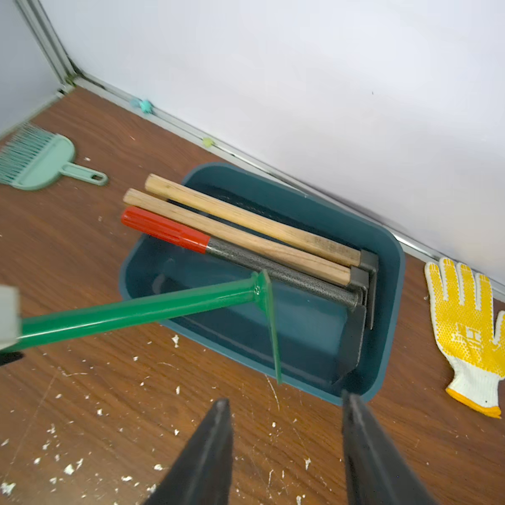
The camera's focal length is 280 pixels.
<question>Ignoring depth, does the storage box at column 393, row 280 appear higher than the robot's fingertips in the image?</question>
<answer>yes</answer>
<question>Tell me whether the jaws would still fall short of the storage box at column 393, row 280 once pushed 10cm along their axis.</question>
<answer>yes</answer>
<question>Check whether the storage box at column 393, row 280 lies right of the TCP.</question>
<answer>yes</answer>
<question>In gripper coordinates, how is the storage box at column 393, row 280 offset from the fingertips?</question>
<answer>right by 15.6cm; down by 12.4cm; forward by 28.8cm</answer>
